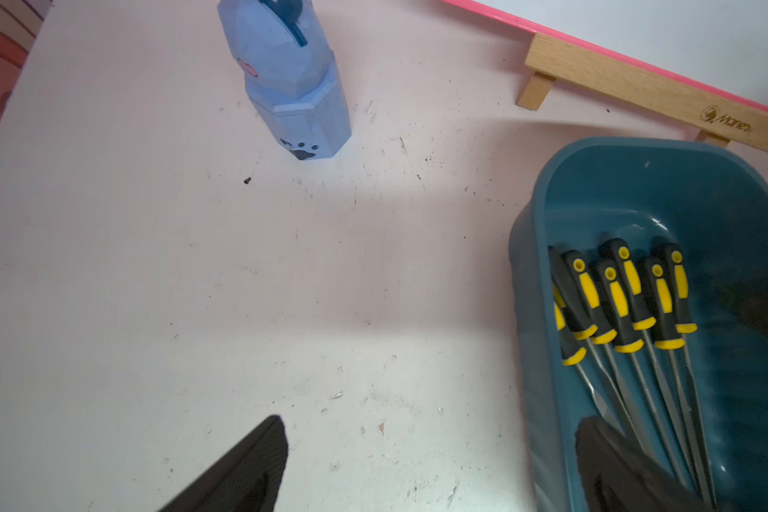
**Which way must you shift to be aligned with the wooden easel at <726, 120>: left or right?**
right

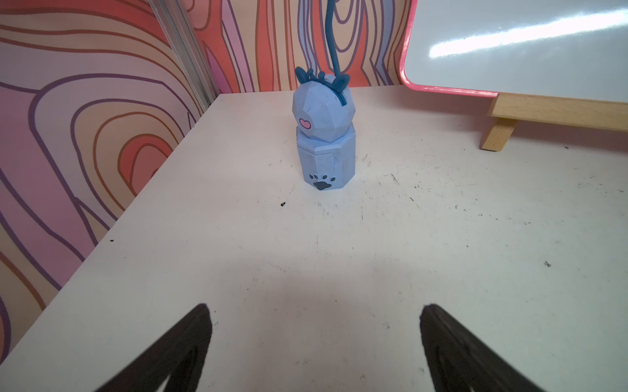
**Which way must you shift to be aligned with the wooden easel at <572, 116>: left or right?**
right

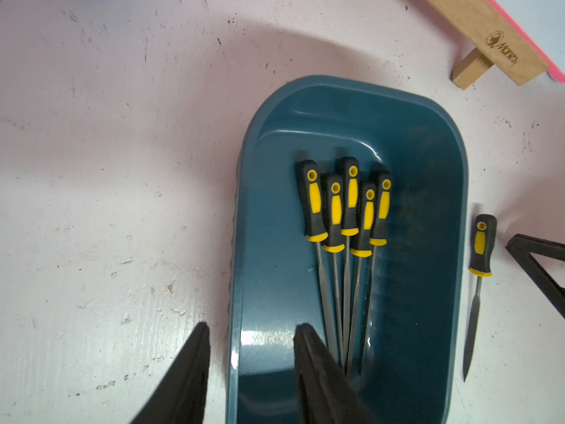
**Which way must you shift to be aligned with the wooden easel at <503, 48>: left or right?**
right

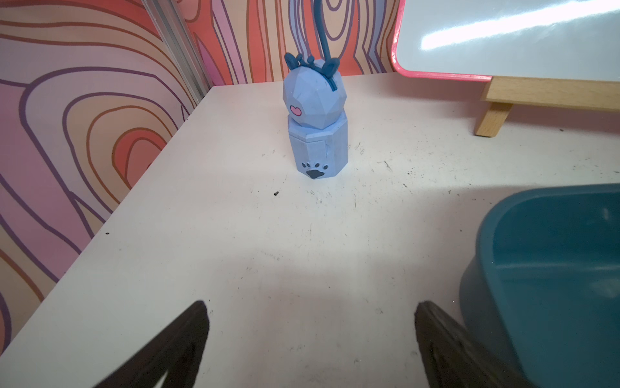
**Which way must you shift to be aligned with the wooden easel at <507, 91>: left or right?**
right

